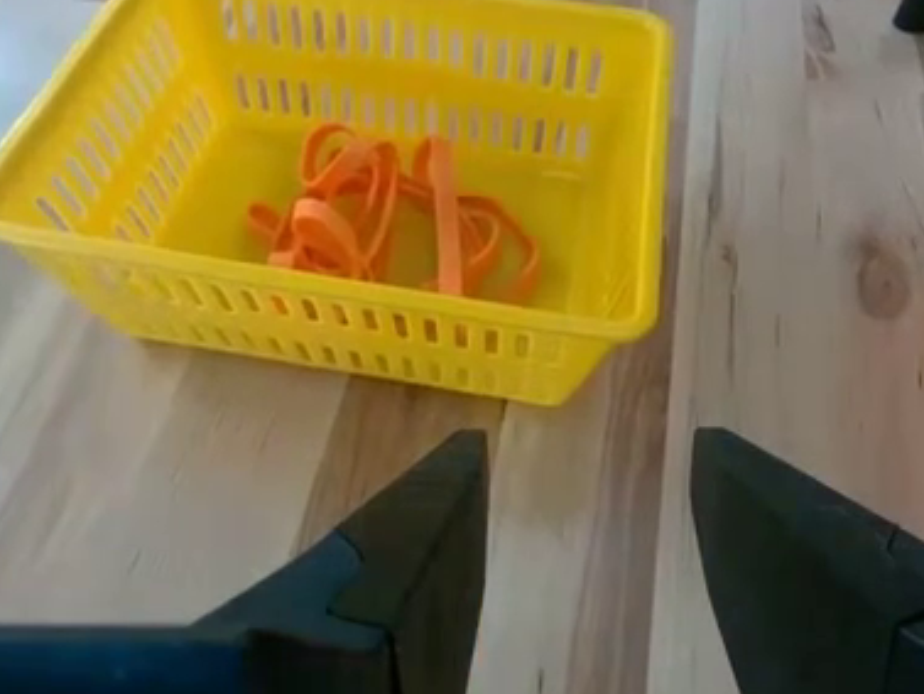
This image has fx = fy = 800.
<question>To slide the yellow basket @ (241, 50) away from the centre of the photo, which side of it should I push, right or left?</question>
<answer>Right.</answer>
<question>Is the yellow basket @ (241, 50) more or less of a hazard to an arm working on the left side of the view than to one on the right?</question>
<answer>More.</answer>
